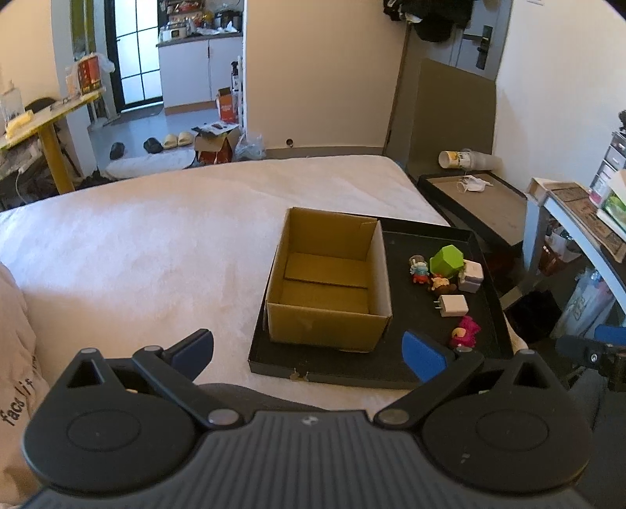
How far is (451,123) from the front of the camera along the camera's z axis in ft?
2.731

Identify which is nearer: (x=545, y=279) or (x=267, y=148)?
(x=545, y=279)

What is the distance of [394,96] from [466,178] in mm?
1031

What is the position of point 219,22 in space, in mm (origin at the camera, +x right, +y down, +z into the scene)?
(-852, -2267, 1953)

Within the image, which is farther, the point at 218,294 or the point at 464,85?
the point at 464,85

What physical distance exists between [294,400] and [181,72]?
2.820 meters

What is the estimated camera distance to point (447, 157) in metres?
0.837

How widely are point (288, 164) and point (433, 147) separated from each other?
502 millimetres

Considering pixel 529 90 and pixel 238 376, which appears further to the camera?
pixel 529 90

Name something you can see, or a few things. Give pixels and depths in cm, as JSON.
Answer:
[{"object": "white bedsheet", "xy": [157, 243], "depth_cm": 52.8}]

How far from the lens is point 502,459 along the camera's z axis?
0.125 ft

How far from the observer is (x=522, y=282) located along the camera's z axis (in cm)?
65.2

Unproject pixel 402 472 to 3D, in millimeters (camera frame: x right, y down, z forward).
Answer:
(17, 39, 41)

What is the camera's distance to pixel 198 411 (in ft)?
0.195

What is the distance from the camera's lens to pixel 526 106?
69.3 cm

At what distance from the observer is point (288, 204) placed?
0.637m

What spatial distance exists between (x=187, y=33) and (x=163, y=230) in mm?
2492

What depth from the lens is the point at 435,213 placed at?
0.631m
